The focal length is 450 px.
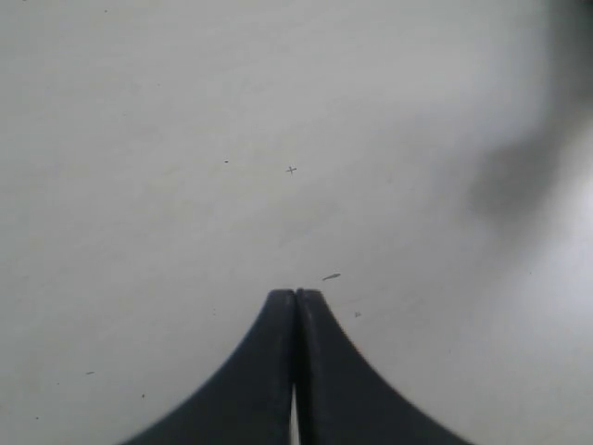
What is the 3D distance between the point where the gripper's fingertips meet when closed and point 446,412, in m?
0.204

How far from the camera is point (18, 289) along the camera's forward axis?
30.2 centimetres

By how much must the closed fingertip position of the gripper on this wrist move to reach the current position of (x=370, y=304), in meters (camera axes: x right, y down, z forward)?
(0.051, 0.039, 0.197)

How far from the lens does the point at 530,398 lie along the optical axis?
287mm

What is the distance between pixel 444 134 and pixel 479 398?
24.0 cm

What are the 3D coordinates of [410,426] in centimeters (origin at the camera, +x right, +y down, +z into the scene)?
(1.6, 3.1, 6.3)

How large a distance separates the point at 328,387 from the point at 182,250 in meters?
0.271

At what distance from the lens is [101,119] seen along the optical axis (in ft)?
1.343

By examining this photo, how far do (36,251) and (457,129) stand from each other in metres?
0.372

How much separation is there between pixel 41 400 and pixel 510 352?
11.42 inches

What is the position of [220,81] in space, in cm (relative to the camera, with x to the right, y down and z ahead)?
(-7.5, -12.1, 45.8)

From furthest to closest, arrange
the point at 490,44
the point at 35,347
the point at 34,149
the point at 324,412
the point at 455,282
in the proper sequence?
1. the point at 490,44
2. the point at 34,149
3. the point at 455,282
4. the point at 35,347
5. the point at 324,412

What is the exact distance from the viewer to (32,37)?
1.561ft

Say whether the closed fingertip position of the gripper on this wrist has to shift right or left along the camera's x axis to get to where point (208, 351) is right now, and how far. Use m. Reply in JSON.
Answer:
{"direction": "left", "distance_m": 0.056}

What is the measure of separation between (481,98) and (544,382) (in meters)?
0.288

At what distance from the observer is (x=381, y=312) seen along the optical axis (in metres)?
0.314

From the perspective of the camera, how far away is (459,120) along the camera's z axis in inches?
17.74

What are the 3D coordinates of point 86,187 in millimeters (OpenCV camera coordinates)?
(-163, -11, 360)

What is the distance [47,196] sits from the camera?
1.153 ft

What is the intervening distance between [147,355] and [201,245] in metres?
0.085

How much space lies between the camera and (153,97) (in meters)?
0.434

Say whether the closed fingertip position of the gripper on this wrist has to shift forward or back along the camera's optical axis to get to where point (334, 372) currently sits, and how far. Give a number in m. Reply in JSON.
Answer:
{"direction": "back", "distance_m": 0.041}

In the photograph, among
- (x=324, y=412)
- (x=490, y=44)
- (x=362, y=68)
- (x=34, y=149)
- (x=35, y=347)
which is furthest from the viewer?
(x=490, y=44)

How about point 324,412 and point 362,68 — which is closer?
point 324,412

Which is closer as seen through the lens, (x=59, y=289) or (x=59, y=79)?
(x=59, y=289)

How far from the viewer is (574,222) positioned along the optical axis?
0.380 m

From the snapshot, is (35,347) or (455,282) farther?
(455,282)
